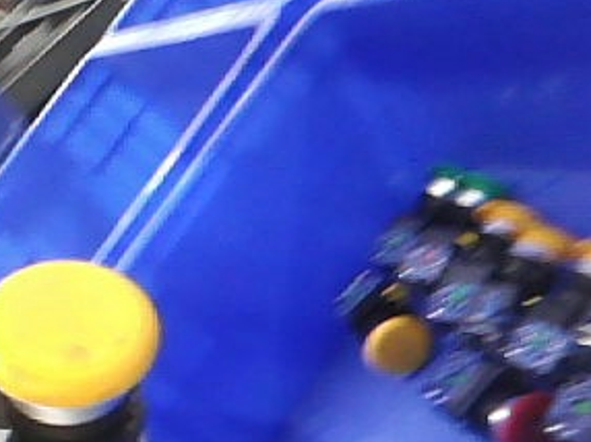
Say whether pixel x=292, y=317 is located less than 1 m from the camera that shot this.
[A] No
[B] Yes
[B]
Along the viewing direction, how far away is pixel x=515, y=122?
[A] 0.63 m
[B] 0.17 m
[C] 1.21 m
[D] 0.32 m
[A]
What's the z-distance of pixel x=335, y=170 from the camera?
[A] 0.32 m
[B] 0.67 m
[B]
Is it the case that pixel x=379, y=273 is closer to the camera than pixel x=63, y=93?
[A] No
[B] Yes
[B]
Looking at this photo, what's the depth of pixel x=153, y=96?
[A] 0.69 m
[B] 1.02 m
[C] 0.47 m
[B]
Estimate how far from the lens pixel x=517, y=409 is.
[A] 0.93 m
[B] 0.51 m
[B]
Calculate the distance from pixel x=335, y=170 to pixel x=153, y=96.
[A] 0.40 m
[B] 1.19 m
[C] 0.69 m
[A]
